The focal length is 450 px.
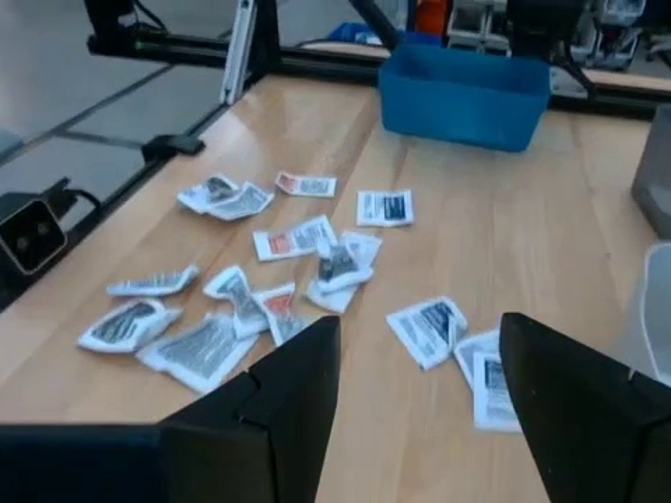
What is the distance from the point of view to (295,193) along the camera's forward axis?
42.5 centimetres

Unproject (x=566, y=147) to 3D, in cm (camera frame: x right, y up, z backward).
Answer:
(26.5, 12.0, -49.8)

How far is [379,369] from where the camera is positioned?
279 mm

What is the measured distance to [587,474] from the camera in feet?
0.220

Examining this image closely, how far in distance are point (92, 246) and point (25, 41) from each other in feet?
11.454

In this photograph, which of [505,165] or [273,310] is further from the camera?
[505,165]

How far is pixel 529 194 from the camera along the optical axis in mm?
424

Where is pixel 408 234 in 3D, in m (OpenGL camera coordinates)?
(0.063, 0.015, -0.381)

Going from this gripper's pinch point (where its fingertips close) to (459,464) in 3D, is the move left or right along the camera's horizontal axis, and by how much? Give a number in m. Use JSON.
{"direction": "right", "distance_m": 0.044}

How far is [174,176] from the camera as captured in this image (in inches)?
17.82

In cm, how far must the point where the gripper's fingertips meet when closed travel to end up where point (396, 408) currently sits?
16.8

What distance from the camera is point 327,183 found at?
1.439ft

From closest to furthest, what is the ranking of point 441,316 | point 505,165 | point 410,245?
point 441,316, point 410,245, point 505,165

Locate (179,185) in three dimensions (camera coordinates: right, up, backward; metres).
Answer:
(-0.144, 0.062, -0.440)

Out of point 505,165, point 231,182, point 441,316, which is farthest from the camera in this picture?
point 505,165

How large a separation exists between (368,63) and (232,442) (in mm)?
657

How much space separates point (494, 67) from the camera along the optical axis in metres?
0.535

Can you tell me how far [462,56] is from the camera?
544 mm

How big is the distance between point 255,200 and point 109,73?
2.740m

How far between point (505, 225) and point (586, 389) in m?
0.342

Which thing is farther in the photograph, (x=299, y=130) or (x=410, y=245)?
(x=299, y=130)

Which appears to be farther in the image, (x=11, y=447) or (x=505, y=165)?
(x=505, y=165)

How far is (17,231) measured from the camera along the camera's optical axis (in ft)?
1.063

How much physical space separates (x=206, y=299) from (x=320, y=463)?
25.4 centimetres

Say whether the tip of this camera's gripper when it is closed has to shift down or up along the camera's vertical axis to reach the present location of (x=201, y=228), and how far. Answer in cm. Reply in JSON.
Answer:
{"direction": "up", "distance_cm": 3.8}

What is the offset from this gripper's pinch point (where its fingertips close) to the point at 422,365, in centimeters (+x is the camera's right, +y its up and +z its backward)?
(3.4, -5.3, -17.2)

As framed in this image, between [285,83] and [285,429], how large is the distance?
624mm
